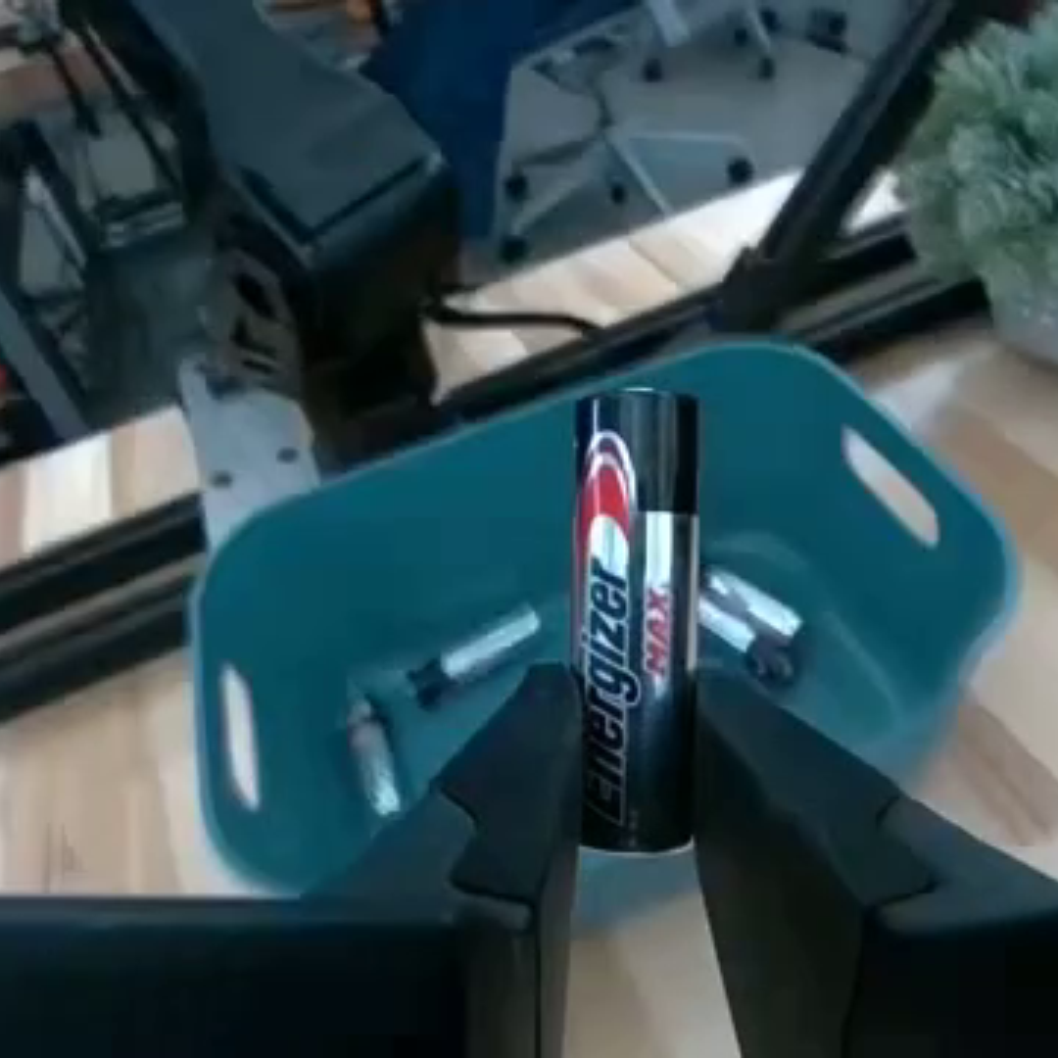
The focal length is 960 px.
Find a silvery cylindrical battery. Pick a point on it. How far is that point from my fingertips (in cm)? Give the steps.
Where the fingertips would meet: pixel (632, 705), depth ≈ 11.0 cm
Silvery cylindrical battery: pixel (636, 424), depth ≈ 10.0 cm
Ahead = object depth − fingertip depth = 10.0 − 11.0 = -1.0 cm
Right of the fingertips ≈ 0.0 cm
Down from the fingertips ≈ -3.1 cm
Total distance = √(ahead² + right² + down²) = √((-1.0)² + 0.0² + (-3.1)²) = 3.3 cm
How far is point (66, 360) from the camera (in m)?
1.763
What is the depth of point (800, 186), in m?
0.375
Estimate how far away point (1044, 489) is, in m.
0.348
